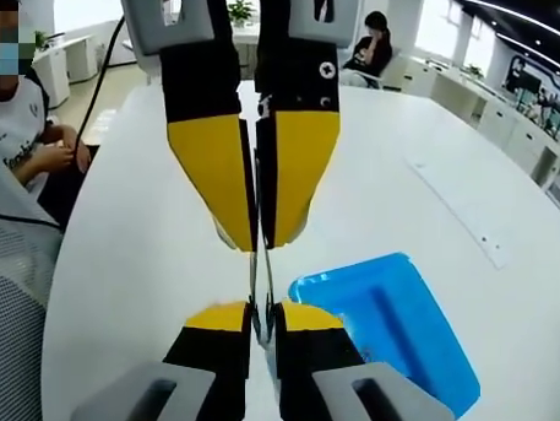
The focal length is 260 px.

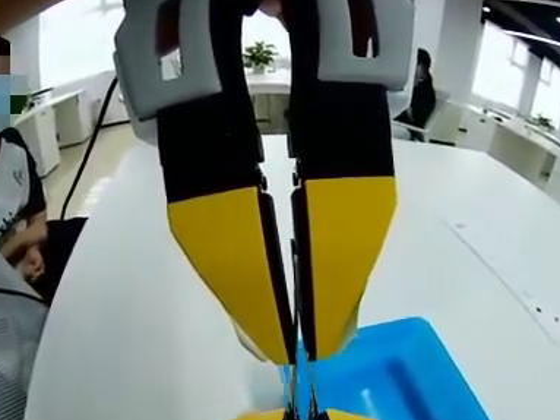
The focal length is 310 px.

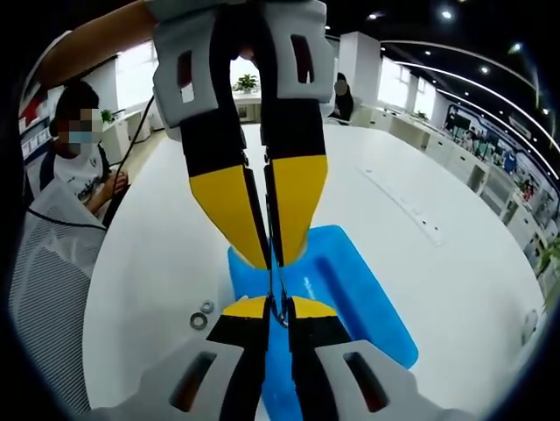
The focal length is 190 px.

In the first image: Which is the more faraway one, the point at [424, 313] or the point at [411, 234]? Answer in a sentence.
The farther one is the point at [411, 234].
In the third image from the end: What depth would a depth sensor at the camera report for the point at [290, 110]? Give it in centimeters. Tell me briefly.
About 7 cm from the camera.
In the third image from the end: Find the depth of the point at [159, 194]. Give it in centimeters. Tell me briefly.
Roughly 32 cm from the viewpoint.
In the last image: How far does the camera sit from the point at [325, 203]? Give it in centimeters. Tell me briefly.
32 cm, roughly.
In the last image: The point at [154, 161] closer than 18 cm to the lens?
No.
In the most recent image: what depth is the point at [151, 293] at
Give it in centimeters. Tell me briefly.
Maybe 17 cm.
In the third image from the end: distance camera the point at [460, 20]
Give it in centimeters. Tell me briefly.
Roughly 330 cm.
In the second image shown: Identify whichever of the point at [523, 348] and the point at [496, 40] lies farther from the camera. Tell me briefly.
The point at [496, 40], by depth.
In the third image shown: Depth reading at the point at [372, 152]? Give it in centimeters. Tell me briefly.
Looks like 55 cm.
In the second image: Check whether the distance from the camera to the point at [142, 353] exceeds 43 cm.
No.
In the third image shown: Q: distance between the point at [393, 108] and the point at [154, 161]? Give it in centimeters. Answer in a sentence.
It comes to 559 cm.
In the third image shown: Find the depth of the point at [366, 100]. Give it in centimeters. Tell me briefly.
Estimated at 357 cm.
